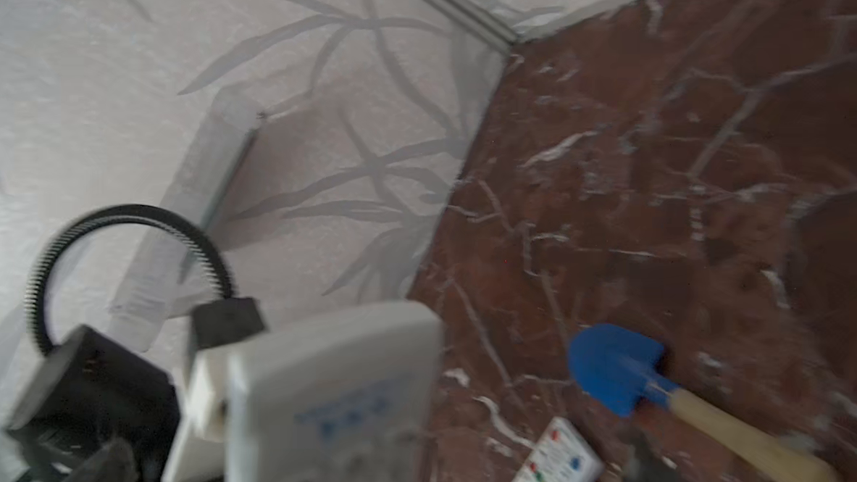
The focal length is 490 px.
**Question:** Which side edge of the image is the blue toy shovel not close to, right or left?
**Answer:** left

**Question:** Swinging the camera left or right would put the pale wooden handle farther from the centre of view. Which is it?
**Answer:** left

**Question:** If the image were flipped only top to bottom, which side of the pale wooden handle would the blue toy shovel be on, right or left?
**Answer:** left

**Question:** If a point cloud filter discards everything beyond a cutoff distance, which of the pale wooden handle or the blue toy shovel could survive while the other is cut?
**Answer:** the pale wooden handle

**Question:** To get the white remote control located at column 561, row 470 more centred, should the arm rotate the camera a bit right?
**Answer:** yes

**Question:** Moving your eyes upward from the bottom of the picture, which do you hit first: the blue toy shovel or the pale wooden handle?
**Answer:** the pale wooden handle

